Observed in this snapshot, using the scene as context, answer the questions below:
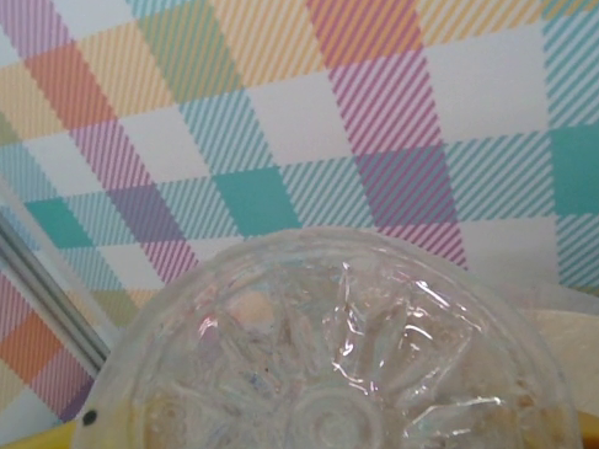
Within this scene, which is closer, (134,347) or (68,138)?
(134,347)

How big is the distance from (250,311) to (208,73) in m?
0.434

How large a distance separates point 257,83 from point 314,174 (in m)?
0.107

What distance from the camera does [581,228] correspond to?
0.432 m

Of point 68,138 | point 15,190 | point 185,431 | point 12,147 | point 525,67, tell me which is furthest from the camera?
point 15,190

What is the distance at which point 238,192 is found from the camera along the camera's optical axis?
56.0 centimetres

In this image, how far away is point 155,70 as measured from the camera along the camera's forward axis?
50.0 centimetres

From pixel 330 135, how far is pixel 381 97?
66 millimetres

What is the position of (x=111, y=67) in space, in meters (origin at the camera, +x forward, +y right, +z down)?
(0.519, -0.199, -0.166)

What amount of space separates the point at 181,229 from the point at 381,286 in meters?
0.570

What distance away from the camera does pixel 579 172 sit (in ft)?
1.326

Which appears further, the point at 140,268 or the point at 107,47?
the point at 140,268

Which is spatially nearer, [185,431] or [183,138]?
[185,431]

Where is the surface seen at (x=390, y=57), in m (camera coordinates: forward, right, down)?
(0.406, 0.077, -0.141)

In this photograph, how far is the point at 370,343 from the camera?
0.081m

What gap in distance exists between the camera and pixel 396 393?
0.075 meters

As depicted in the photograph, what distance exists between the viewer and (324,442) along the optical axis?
0.232 feet

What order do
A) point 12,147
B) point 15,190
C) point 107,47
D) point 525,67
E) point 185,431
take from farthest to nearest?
1. point 15,190
2. point 12,147
3. point 107,47
4. point 525,67
5. point 185,431

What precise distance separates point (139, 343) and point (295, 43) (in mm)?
391

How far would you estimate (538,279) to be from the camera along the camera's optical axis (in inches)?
18.96

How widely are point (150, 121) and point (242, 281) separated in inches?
19.46

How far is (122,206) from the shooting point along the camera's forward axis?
2.127ft

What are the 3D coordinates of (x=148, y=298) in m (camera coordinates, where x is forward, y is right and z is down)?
(0.760, -0.236, 0.115)
